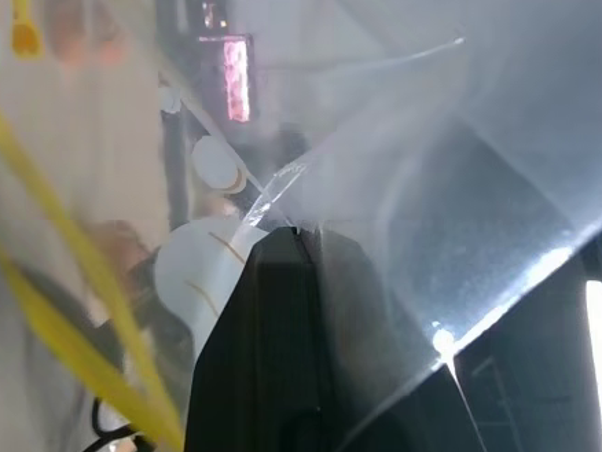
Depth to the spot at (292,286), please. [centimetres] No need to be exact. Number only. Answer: 7
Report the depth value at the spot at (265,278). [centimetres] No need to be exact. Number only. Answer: 8
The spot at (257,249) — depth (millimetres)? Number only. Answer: 83
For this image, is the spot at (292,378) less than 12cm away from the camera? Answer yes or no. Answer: yes
